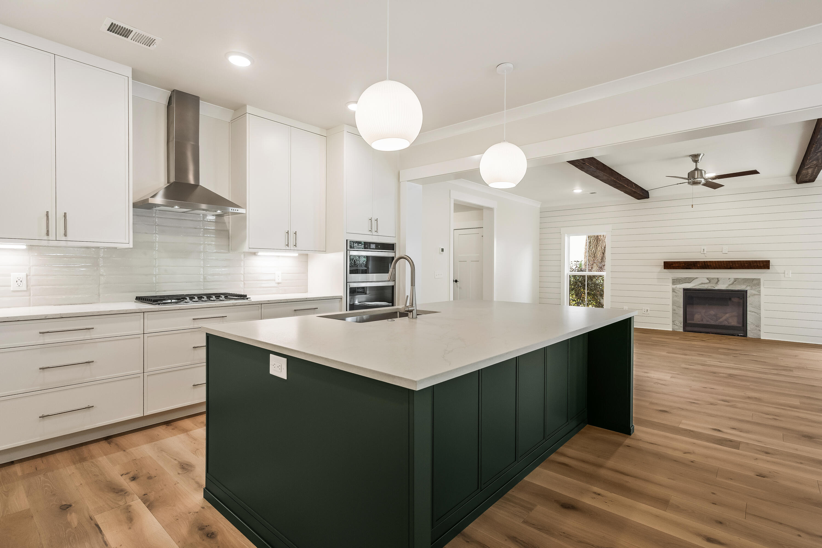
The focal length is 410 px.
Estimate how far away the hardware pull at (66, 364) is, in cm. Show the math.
Opposite edges: (38, 369), (93, 361)
True size ≈ 35.9 cm
Apparent size = √((93 − 38)² + (369 − 361)²) = 56 px
Depth = focal length × true size / apparent size = 410 × 35.9 / 56 = 262.8 cm
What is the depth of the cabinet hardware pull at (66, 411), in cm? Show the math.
Opposite edges: (39, 417), (94, 405)
True size ≈ 36.4 cm
Apparent size = √((94 − 39)² + (417 − 405)²) = 56 px
Depth = focal length × true size / apparent size = 410 × 36.4 / 56 = 266.5 cm
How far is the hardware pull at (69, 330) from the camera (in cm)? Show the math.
Opposite edges: (38, 333), (94, 328)
True size ≈ 36.1 cm
Apparent size = √((94 − 38)² + (333 − 328)²) = 56 px
Depth = focal length × true size / apparent size = 410 × 36.1 / 56 = 264.3 cm
